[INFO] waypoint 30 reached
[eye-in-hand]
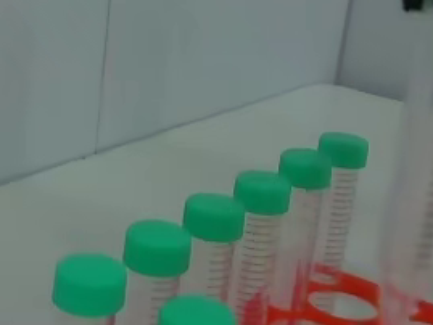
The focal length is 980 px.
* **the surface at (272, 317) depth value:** 15.9 inches
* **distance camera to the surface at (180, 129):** 31.8 inches
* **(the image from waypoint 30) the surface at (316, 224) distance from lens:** 16.1 inches
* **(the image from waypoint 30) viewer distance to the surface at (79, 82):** 27.0 inches
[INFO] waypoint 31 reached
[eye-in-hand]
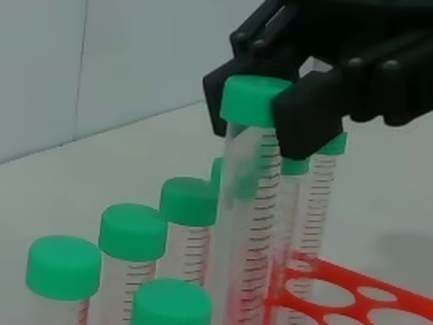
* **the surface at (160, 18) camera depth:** 30.1 inches
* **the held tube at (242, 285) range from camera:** 12.4 inches
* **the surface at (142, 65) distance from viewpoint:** 30.0 inches
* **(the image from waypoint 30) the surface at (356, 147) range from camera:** 16.8 inches
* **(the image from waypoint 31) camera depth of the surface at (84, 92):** 28.0 inches
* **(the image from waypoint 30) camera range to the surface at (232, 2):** 32.4 inches
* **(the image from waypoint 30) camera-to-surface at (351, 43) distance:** 40.0 inches
